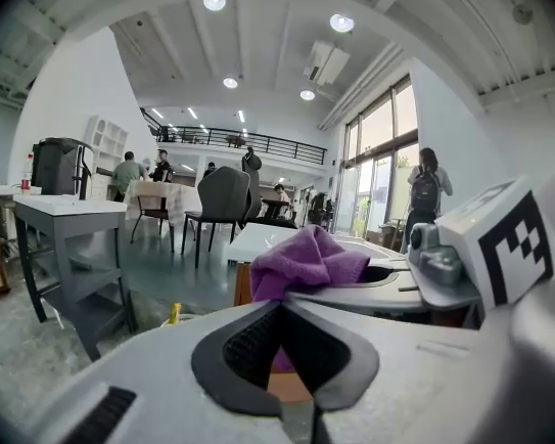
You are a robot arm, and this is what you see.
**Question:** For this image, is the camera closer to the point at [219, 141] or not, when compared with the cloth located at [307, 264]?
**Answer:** no

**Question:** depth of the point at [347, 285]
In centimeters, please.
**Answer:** The depth is 10.2cm.

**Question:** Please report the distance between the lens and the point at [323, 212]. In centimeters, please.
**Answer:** I'd say 530.2cm.

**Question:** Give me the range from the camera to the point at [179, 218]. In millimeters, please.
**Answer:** Depth: 1321mm.

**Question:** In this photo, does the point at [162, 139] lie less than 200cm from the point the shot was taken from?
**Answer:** no

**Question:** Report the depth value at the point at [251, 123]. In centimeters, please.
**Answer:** Somewhere near 569.2cm.

